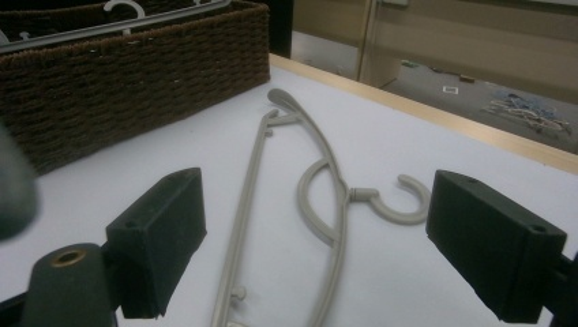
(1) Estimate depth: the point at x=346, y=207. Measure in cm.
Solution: 28.7
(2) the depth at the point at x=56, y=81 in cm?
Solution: 30.0
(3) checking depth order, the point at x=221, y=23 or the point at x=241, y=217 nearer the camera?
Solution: point at x=241, y=217
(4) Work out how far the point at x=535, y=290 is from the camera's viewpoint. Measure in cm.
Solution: 6.8
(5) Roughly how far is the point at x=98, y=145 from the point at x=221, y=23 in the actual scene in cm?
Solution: 22.7
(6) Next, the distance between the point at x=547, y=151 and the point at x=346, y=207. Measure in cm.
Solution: 32.5
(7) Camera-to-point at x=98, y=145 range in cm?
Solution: 35.3
